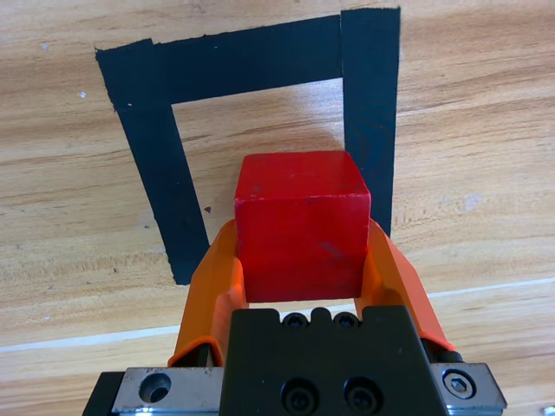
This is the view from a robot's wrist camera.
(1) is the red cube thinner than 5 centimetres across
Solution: yes
